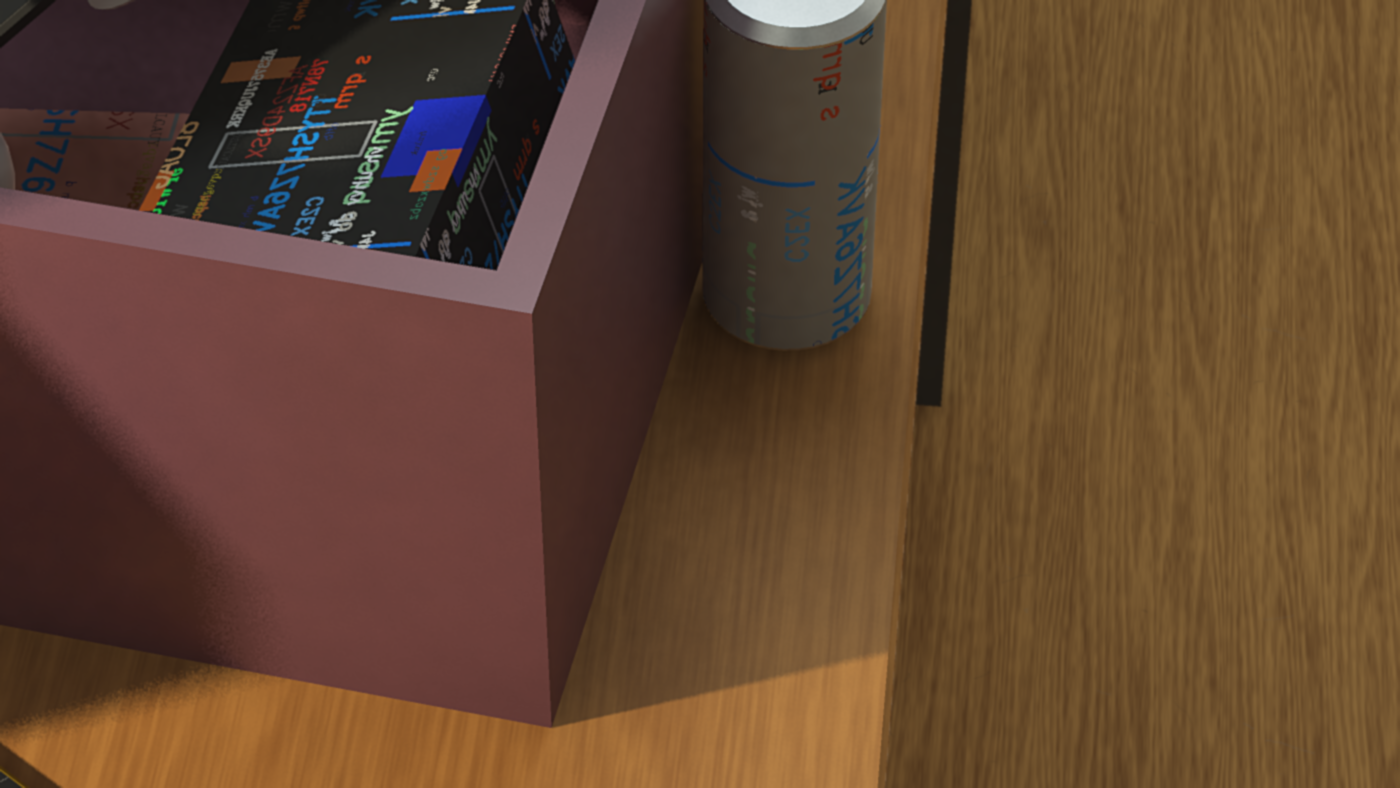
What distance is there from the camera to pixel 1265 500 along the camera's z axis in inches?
80.83

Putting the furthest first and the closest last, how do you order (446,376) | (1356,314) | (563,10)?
(1356,314) > (563,10) > (446,376)

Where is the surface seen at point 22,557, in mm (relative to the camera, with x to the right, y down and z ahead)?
(-192, 46, 1017)

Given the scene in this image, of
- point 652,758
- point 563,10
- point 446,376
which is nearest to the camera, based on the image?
point 446,376

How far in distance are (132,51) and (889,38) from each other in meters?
0.255

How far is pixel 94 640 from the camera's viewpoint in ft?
3.408

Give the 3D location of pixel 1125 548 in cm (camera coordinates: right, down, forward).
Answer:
(24.0, 8.7, 202.9)

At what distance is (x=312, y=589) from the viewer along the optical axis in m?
0.997

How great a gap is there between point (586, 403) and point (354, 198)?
89 mm

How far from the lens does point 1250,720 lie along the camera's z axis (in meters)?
1.947

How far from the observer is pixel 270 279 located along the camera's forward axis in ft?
2.974

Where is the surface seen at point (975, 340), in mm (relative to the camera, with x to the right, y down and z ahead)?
(164, -32, 2137)

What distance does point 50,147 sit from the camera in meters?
1.151

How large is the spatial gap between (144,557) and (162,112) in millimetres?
230

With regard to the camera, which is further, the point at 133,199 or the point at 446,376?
the point at 133,199

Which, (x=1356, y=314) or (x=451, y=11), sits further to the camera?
(x=1356, y=314)

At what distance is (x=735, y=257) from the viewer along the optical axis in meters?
1.090

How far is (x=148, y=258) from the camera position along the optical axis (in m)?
0.911

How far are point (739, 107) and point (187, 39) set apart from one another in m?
0.251

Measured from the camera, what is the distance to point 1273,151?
2247 millimetres

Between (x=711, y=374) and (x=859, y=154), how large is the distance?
9.2cm

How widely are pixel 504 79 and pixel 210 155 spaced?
3.47 inches

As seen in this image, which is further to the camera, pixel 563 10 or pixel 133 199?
pixel 563 10
